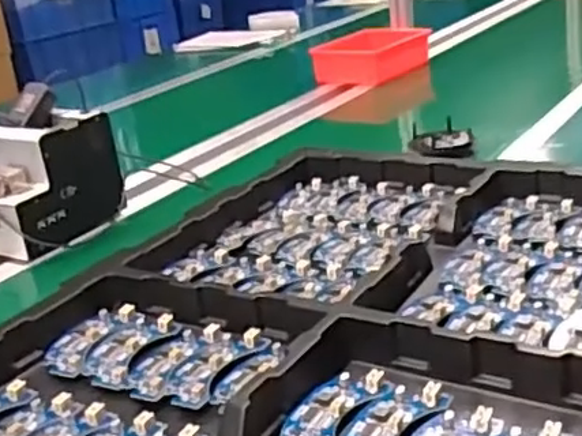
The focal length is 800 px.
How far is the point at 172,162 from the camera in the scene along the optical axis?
4.064ft

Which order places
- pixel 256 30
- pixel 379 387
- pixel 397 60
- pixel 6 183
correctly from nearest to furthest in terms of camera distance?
pixel 379 387, pixel 6 183, pixel 397 60, pixel 256 30

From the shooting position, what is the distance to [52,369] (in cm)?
42.6

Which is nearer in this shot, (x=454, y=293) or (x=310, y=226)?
(x=454, y=293)

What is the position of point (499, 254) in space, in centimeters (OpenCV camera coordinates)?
(12.6, 2.2, 47.9)

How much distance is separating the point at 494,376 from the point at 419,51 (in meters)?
1.38

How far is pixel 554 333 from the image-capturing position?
39.2cm

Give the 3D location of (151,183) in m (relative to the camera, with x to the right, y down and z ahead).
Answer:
(-0.193, -0.048, 1.112)

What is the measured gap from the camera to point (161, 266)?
0.51 m

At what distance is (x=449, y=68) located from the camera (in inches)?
103.95

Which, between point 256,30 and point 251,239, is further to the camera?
point 256,30

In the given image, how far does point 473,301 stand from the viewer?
43.1cm

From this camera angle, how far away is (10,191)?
95.2 cm

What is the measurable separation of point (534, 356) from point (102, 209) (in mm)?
749

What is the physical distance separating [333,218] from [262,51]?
5.346 ft

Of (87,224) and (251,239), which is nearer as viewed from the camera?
(251,239)

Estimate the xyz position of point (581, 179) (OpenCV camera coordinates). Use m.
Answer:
(0.201, -0.027, 0.549)

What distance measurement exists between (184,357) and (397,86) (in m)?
1.39

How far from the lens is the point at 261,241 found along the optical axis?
21.42 inches

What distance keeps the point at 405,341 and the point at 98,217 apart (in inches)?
27.35

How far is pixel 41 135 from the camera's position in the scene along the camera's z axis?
96.5 cm

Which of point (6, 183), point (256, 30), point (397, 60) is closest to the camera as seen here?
point (6, 183)

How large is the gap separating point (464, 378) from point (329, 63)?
1.34m
